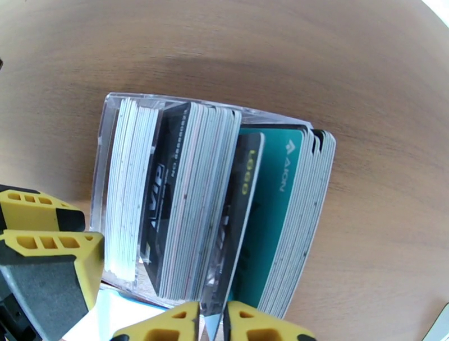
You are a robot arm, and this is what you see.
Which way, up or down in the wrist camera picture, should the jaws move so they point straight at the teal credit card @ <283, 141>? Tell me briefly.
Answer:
In the picture, up.
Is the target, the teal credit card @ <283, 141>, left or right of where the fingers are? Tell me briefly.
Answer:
Right, no doubt.
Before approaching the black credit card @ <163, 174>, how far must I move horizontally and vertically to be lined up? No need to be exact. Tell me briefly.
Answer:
3 centimeters left and 4 centimeters up, then it's aligned.
